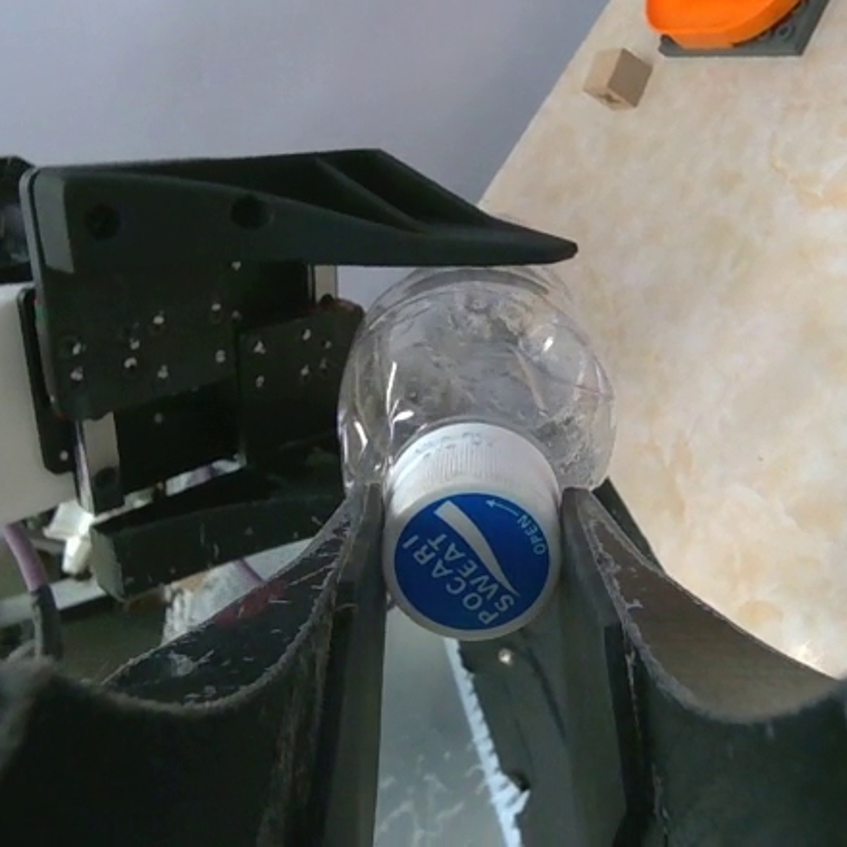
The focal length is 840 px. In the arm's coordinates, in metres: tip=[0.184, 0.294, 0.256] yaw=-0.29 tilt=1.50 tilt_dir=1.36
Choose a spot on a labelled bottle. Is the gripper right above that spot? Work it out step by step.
Labelled bottle: pixel (437, 389)
Spot straight below the gripper: (480, 505)
Offset right in the picture: about -0.007 m
Offset up in the picture: about 0.026 m
Picture right, in the arm's axes = (cos(yaw), sin(yaw)) = (cos(-0.29), sin(-0.29)) = (0.958, -0.286)
Picture up, in the arm's axes = (-sin(yaw), cos(yaw)) = (0.286, 0.958)
Move = offset right * picture right + offset up * picture up = -0.007 * (0.958, -0.286) + 0.026 * (0.286, 0.958) = (0.001, 0.027) m
Goal = tip + move = (0.184, 0.294) + (0.001, 0.027) = (0.185, 0.321) m
Distance to move = sqrt(0.001^2 + 0.027^2) = 0.027 m
Lined up (within 0.02 m)? 0.027 >= 0.02, so no
